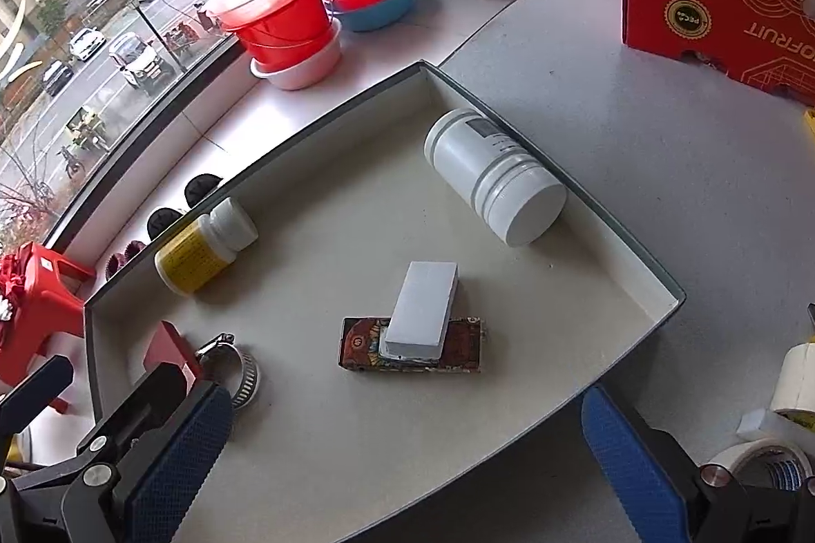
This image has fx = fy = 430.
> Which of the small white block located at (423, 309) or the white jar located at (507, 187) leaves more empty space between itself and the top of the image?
the small white block
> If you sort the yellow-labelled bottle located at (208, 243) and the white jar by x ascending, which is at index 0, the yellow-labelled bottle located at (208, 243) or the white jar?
the yellow-labelled bottle
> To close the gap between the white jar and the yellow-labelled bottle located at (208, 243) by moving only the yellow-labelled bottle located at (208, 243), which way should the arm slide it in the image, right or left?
right
